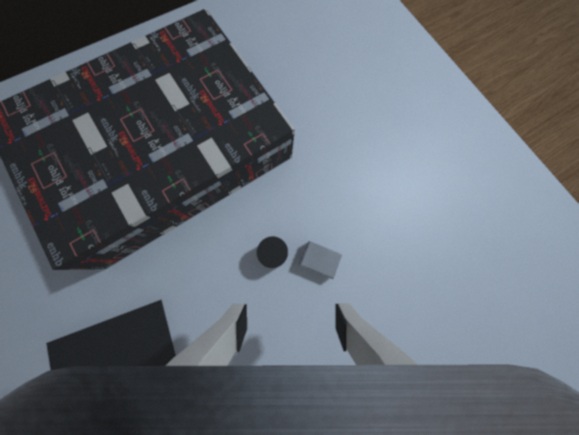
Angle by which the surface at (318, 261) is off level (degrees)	0
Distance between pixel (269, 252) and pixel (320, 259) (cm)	5.2
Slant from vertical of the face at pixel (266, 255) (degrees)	90
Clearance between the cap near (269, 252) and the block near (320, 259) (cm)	1.4
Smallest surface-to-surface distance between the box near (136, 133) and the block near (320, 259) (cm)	9.0
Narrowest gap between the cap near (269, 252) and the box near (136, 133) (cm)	6.5
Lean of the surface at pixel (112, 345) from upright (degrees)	90
